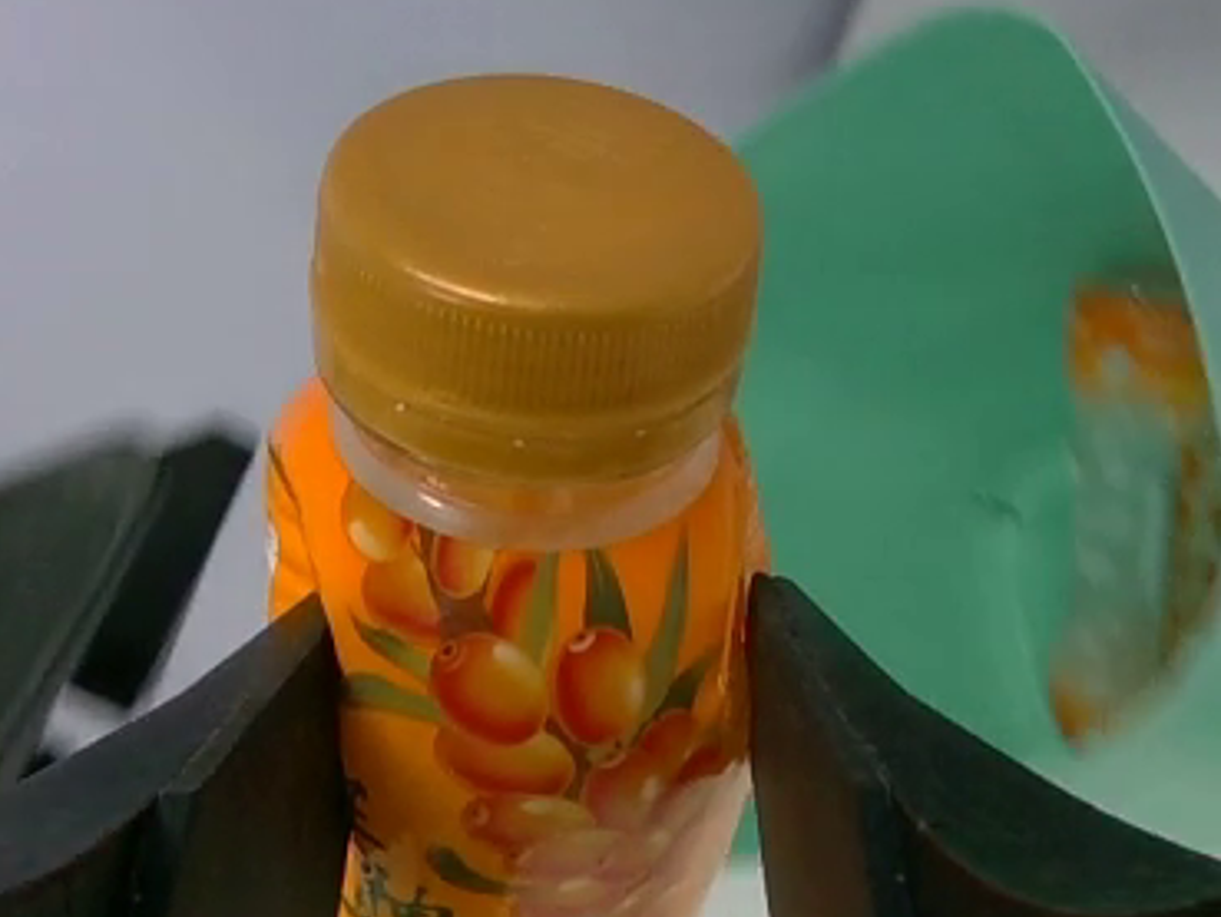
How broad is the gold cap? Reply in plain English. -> Roughly 4 centimetres.
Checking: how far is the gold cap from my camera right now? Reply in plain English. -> The depth is 11 centimetres.
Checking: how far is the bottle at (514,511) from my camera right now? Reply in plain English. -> Close to 12 centimetres.
